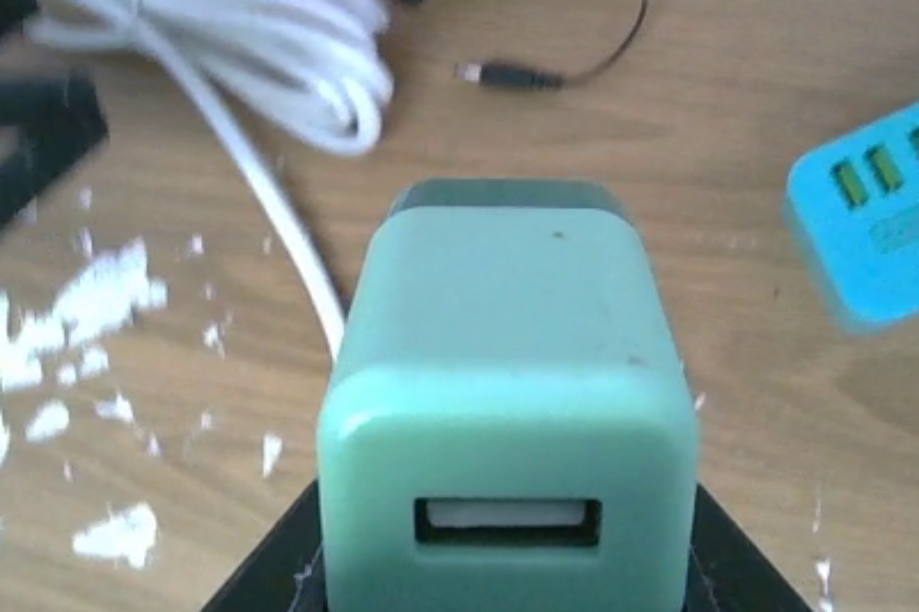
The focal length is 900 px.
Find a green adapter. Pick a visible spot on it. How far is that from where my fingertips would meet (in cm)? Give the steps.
Where the fingertips would meet: at (503, 520), depth ≈ 9.6 cm
Green adapter: at (507, 427), depth ≈ 5.9 cm
Ahead = object depth - fingertip depth = 5.9 - 9.6 = -3.7 cm
Right of the fingertips ≈ 0.0 cm
Down from the fingertips ≈ -1.9 cm
Straight-line distance = √(ahead² + right² + down²) = √((-3.7)² + 0.0² + (-1.9)²) = 4.2 cm
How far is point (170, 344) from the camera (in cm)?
30.9
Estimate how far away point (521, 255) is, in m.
0.074
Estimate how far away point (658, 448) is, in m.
0.060
